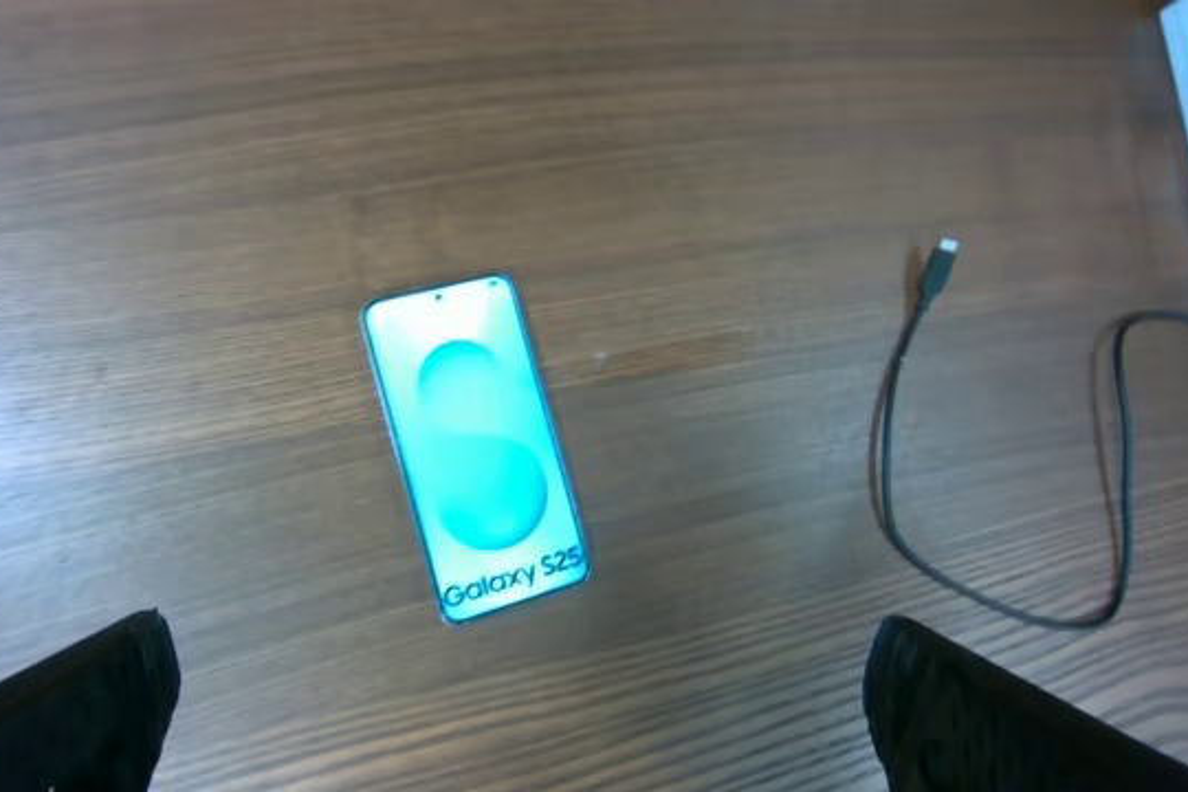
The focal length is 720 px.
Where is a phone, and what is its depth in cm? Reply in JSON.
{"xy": [478, 452], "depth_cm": 31.7}
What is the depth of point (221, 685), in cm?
28.8
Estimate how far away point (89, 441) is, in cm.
28.6
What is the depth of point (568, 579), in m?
0.319
